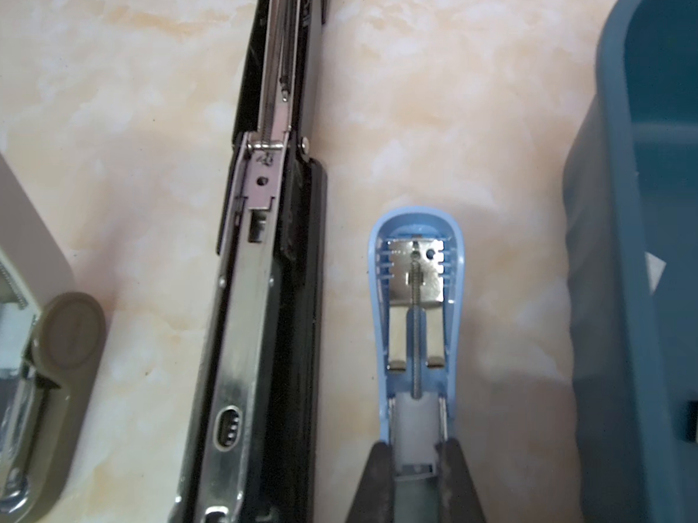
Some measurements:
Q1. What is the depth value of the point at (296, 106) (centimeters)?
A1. 14.9 centimeters

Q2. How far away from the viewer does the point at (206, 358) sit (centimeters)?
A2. 11.9 centimeters

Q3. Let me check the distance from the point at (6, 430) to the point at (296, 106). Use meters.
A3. 0.128 meters

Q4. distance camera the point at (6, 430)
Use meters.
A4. 0.134 meters

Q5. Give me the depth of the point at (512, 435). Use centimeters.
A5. 12.5 centimeters

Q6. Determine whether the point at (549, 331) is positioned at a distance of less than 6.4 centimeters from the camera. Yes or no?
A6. No

